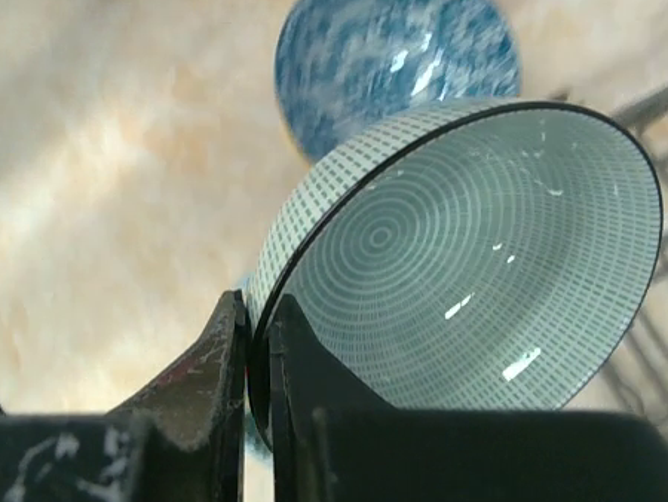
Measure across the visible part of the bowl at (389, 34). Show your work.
Physical size: about 11.2 cm
Edge pixels: (275, 79), (495, 7)
Apparent size = sqrt((495 - 275)^2 + (79 - 7)^2) = 231 px
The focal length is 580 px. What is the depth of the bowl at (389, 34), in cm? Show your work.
Depth = focal length * physical size / apparent size = 580 * 11.2 / 231 = 28.1 cm
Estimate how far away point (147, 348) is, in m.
0.388
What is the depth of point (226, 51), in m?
0.417
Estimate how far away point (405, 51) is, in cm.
31.2
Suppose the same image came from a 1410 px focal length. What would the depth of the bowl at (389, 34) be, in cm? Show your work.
Depth = focal length * physical size / apparent size = 1410 * 11.2 / 231 = 68.4 cm
